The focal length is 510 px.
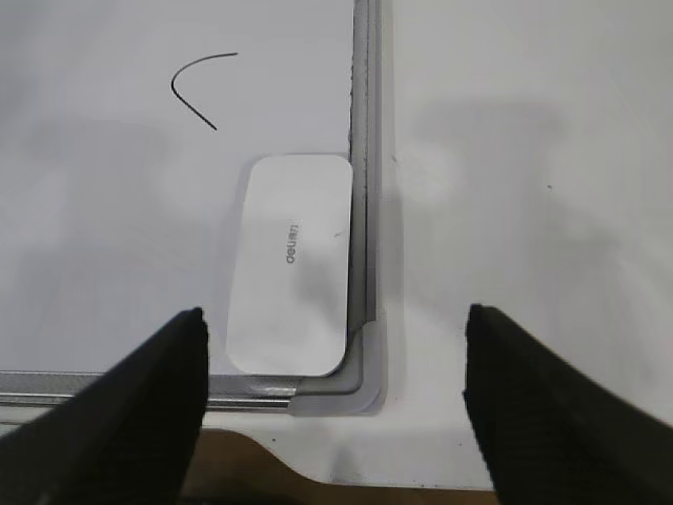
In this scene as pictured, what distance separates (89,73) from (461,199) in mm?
292

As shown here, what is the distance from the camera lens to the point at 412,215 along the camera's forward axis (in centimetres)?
32.5

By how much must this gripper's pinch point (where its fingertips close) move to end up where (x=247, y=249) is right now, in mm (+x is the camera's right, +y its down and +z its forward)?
(-48, -16, 159)

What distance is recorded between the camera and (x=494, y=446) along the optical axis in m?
0.103

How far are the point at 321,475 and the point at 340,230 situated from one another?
0.126 metres

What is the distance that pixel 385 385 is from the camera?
279mm

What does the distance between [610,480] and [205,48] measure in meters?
0.399

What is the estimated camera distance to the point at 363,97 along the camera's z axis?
1.178 feet

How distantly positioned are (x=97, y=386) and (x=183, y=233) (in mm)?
247

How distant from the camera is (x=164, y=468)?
95 millimetres

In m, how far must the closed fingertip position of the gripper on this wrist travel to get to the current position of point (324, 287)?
0.146

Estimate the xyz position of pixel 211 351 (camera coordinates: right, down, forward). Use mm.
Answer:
(-70, 66, 287)

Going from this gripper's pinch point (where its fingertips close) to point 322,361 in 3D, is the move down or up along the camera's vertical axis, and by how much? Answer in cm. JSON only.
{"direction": "down", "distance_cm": 3.8}

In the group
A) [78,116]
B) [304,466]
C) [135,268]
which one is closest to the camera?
[304,466]

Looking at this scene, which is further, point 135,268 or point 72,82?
point 72,82

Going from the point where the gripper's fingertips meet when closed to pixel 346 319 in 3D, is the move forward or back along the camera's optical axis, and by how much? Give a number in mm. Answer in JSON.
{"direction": "forward", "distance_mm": 142}

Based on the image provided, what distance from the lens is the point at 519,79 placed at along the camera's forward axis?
36.7 cm

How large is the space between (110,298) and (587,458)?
0.961 feet

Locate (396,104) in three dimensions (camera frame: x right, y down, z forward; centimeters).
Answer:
(4.1, -9.1, 36.5)

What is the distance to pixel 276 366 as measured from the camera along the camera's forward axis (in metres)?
0.256

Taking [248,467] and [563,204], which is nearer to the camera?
[248,467]

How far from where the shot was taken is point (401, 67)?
0.380 metres

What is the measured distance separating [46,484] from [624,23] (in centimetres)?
44.5

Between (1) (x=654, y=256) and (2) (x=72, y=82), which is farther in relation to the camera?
(2) (x=72, y=82)

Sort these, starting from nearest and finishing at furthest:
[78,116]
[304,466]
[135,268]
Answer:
[304,466] → [135,268] → [78,116]

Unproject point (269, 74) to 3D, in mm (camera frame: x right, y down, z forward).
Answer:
(-51, -117, 380)

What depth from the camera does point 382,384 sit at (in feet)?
0.913
